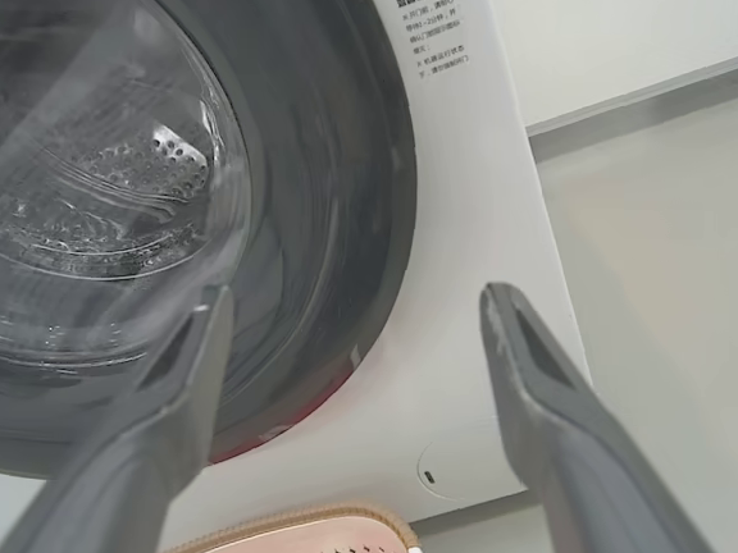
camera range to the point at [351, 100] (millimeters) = 354
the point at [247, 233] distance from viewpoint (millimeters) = 421
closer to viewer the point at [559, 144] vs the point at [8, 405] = point at [8, 405]
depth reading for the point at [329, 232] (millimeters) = 402
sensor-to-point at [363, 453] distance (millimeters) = 545
